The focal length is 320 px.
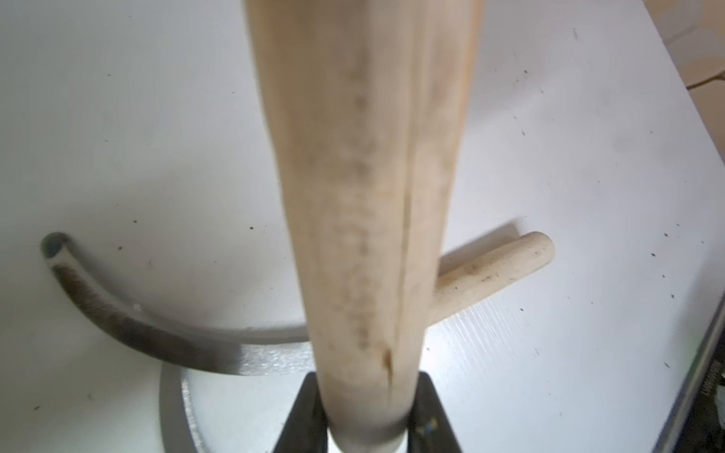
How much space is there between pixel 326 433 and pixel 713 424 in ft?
1.305

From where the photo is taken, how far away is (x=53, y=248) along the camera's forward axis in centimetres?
13.7

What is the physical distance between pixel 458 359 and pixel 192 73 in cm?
22.2

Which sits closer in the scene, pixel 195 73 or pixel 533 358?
pixel 195 73

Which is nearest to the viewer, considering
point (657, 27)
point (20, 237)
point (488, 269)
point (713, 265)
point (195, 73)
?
point (20, 237)

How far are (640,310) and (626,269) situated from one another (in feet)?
0.119

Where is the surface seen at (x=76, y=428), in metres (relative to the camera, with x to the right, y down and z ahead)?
(-0.117, 0.077, 0.134)

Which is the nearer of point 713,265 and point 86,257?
point 86,257

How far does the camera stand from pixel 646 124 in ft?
1.093

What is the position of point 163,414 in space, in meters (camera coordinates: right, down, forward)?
(-0.089, 0.078, 0.146)

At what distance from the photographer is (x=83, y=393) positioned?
13.6 cm

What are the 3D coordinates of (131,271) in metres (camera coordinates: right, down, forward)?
(-0.106, 0.019, 0.147)

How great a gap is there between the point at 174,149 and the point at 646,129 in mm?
443

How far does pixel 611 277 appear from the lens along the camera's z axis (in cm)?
27.5

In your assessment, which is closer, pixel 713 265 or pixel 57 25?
pixel 57 25

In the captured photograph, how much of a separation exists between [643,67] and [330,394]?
479 millimetres

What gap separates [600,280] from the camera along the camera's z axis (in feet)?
0.881

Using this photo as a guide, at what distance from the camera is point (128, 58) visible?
156 millimetres

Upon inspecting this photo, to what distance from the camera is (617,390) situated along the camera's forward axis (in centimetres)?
25.8

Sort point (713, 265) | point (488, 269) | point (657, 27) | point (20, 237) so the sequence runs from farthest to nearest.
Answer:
point (657, 27), point (713, 265), point (488, 269), point (20, 237)

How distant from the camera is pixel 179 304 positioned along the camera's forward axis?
153mm

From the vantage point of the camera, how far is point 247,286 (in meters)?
0.165

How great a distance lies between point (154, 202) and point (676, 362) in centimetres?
43.5
